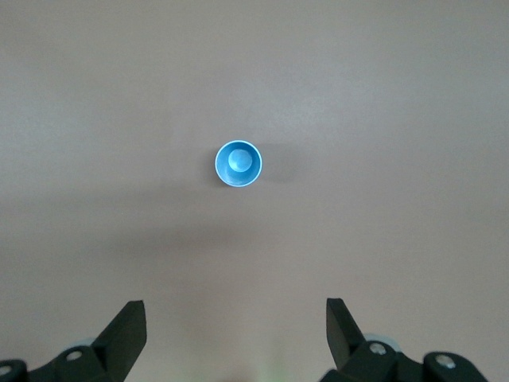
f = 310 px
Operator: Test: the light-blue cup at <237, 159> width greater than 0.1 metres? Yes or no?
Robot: No.
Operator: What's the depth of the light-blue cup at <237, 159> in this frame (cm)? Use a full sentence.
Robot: Along the camera's viewing axis, the light-blue cup at <237, 159> is 60.8 centimetres out.
